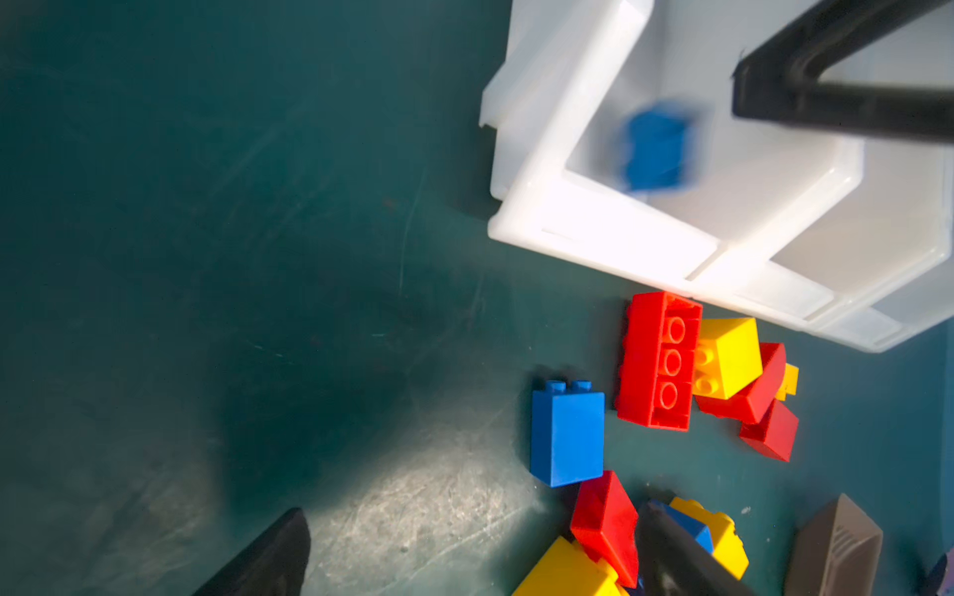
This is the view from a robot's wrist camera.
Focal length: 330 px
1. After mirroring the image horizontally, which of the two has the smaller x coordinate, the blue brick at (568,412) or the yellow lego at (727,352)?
The yellow lego
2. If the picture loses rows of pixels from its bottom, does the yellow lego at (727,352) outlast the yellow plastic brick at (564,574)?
Yes
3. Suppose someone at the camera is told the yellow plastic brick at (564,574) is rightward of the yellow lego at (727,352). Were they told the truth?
No
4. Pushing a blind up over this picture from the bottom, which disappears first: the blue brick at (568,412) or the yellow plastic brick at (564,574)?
The yellow plastic brick
